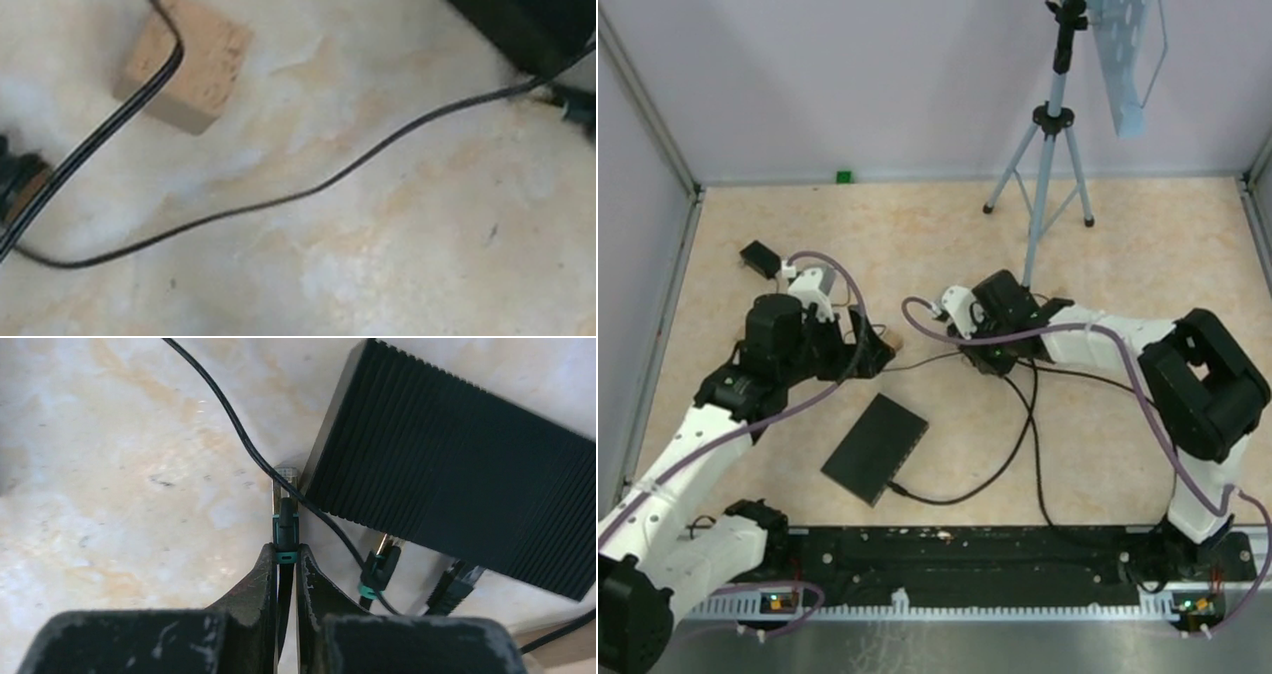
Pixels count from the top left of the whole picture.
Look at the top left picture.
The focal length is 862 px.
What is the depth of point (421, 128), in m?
0.319
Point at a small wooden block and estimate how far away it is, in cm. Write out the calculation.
Position in the image: (197, 58)
Edges: (159, 118), (211, 8)
Size in pixels = sqrt((211 - 159)^2 + (118 - 8)^2) = 122 px
Actual size: about 3.7 cm
Distance = focal length * actual size / size in pixels = 862 * 3.7 / 122 = 26.1 cm
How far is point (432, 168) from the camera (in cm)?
32.1
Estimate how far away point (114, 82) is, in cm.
27.2
